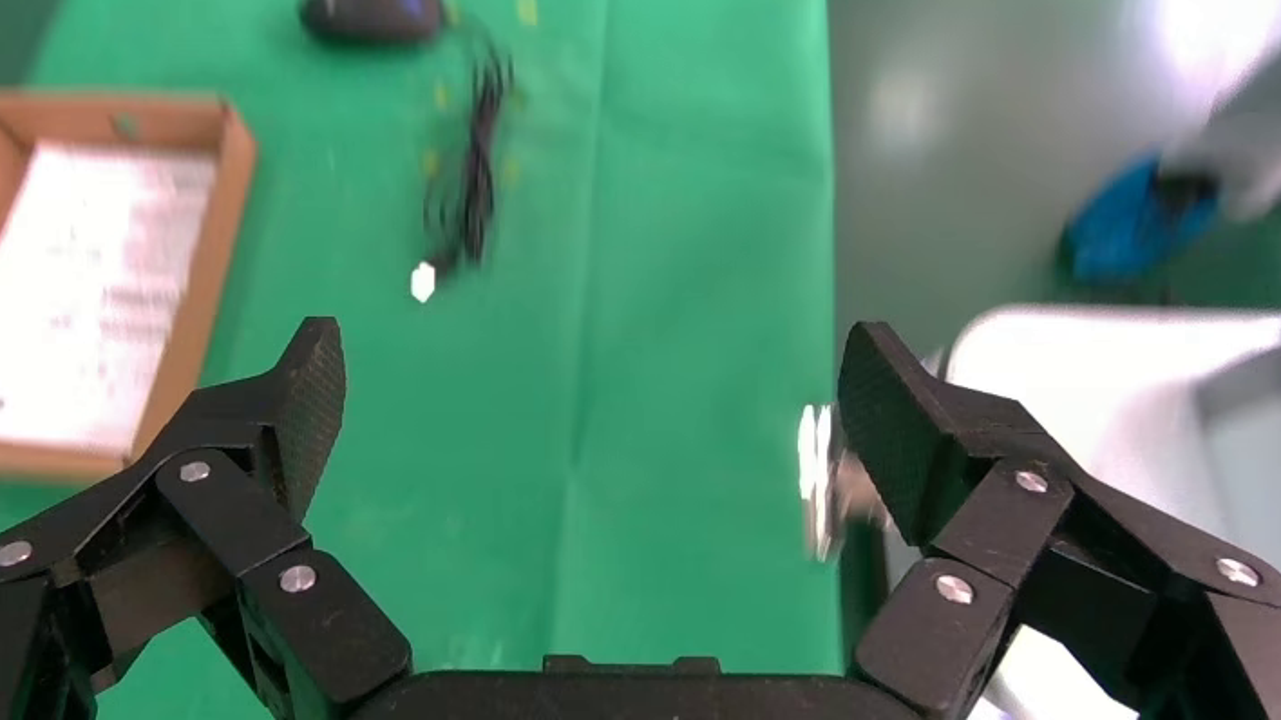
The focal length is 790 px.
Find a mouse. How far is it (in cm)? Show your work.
Position in the image: (368, 8)
Endpoints: (301, 8), (444, 8)
Size in the image = 444 - 301 = 143 px
Actual size ≈ 10.6 cm
Distance from the camera = focal length · actual size / size in the image = 790 · 10.6 / 143 = 58.6 cm
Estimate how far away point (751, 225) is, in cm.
51.3
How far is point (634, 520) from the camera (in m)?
0.435
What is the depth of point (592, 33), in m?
0.589
